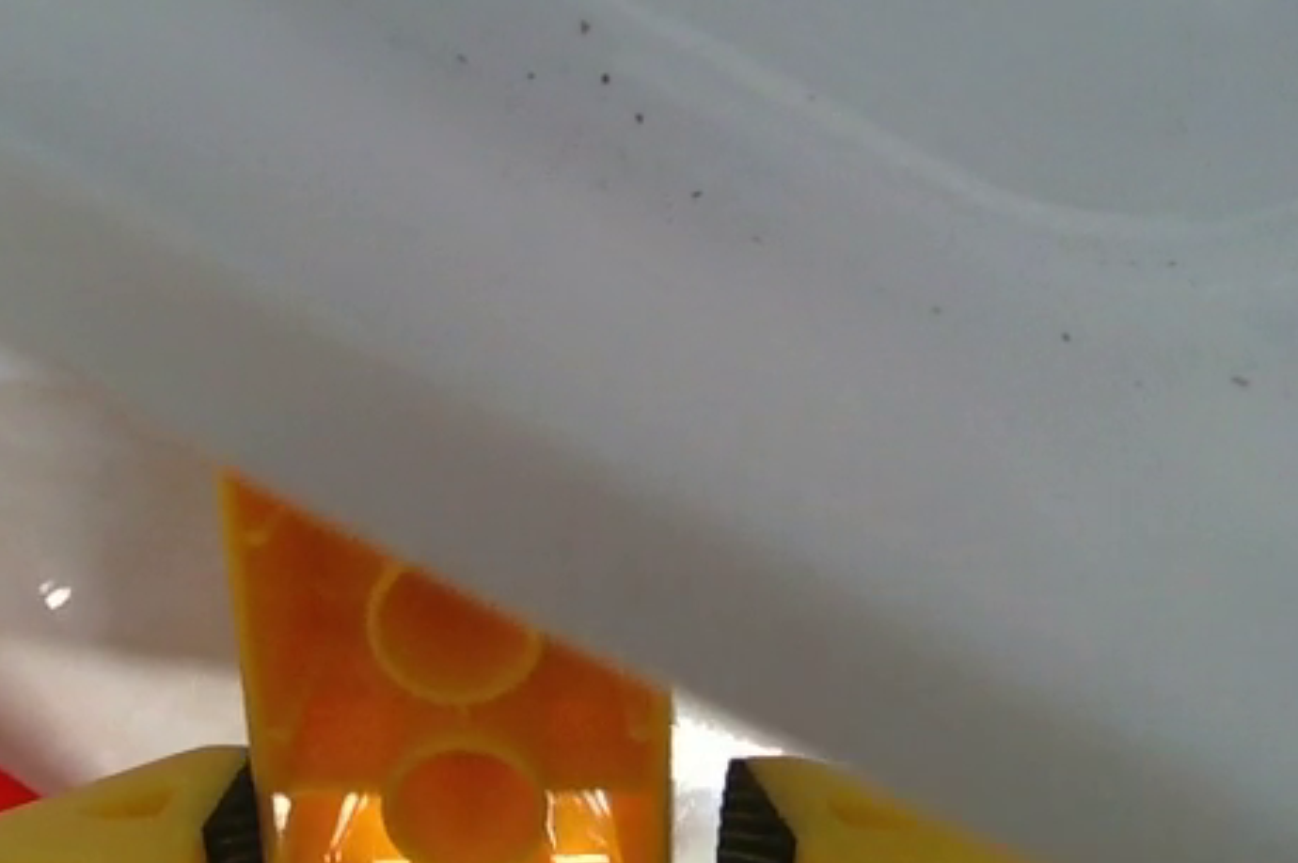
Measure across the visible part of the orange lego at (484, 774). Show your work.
Actual size ≈ 2.9 cm
Edge pixels: (255, 774), (667, 774)
Size in the image = 667 − 255 = 412 px
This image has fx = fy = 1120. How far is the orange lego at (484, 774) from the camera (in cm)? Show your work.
Depth = focal length × actual size ÷ size in the image = 1120 × 2.9 ÷ 412 = 7.9 cm
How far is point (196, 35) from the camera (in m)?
0.090
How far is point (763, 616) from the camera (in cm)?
10.0
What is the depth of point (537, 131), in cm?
9.1
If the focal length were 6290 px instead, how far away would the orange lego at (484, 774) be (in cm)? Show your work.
Depth = focal length × actual size ÷ size in the image = 6290 × 2.9 ÷ 412 = 44.3 cm
